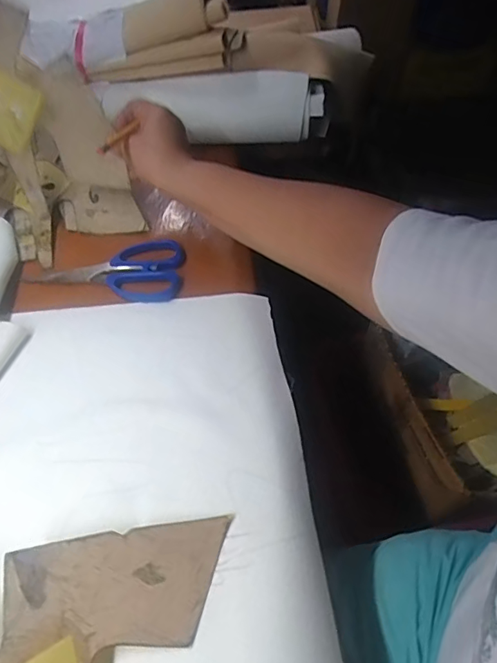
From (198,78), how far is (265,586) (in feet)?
1.811

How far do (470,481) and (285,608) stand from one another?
18.77 inches

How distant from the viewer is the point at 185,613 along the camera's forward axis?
0.334m

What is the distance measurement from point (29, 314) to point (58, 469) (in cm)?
17.5

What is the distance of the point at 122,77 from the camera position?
1.974 feet

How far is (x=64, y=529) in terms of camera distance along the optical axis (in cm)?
37.1

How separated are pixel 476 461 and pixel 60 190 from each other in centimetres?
67.3

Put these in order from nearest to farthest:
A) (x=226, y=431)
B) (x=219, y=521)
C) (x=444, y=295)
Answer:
1. (x=444, y=295)
2. (x=219, y=521)
3. (x=226, y=431)

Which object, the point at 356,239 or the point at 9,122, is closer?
the point at 356,239

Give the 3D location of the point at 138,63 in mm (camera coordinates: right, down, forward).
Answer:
(-135, -328, 591)

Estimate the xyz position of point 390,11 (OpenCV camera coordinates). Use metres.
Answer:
(0.247, -0.557, 0.839)

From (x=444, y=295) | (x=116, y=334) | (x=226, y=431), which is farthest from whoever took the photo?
(x=116, y=334)

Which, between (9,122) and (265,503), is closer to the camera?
(265,503)

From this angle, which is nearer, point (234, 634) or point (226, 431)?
point (234, 634)

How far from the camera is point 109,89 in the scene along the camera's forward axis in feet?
1.949

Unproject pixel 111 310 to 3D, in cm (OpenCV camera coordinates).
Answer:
(-14.0, -2.1, 49.0)

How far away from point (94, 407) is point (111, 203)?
254 mm

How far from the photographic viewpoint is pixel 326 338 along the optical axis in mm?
772

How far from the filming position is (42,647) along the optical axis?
11.98 inches

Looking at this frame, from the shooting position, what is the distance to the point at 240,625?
0.334 metres

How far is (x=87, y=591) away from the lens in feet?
1.080

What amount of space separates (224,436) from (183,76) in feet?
1.454

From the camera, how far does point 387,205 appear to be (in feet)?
1.228
